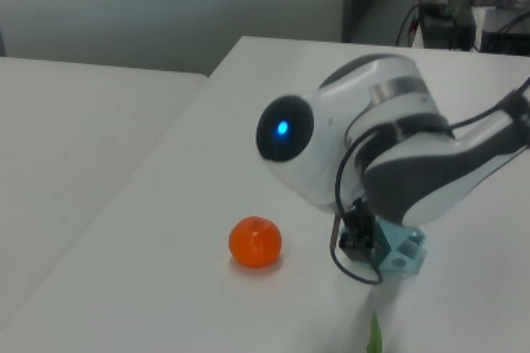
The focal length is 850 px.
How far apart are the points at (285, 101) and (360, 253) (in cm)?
28.6
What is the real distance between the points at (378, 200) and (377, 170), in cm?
2.9
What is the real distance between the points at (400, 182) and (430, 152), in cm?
3.9
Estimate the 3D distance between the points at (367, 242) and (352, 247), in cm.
4.9
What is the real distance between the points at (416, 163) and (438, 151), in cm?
2.5
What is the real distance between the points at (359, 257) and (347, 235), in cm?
5.0
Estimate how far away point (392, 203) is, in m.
0.82
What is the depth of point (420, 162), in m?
0.81
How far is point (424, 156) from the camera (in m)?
0.81
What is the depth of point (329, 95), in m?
0.84
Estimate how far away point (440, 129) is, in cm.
82.7
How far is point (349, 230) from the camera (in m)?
1.06
